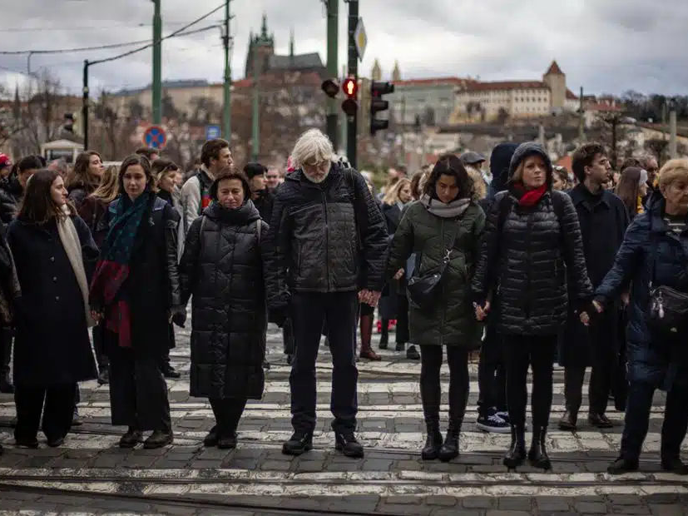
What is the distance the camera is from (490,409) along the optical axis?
8.95 meters

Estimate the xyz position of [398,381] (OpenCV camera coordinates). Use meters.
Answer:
(0.53, 1.19, 11.27)

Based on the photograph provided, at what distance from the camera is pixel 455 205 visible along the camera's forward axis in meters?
7.89

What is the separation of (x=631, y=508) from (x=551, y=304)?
56.7 inches

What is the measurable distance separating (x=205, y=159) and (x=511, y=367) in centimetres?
427

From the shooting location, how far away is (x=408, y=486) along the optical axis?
7247 mm

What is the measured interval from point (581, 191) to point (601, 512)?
313cm

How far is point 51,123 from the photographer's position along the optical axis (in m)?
72.0

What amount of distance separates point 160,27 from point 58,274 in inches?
805

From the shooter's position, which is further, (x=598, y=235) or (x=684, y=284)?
(x=598, y=235)

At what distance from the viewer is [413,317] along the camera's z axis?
794cm

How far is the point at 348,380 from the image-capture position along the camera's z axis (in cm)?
820

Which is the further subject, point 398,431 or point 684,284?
point 398,431

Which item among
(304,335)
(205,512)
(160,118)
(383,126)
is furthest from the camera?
(160,118)

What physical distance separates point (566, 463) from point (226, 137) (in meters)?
33.1

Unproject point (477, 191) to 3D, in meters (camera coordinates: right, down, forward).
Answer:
(1.05, -0.52, 9.26)

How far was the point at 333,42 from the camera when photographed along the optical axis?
1953 cm

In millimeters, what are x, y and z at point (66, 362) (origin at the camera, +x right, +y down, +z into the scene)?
(-1986, 749, 8430)

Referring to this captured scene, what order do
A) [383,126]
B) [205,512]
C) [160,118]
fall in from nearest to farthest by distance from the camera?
[205,512] < [383,126] < [160,118]

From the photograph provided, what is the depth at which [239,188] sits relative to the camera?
821 centimetres

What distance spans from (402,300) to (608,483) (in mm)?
5616

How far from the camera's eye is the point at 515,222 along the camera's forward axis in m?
7.62

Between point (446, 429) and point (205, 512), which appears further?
point (446, 429)
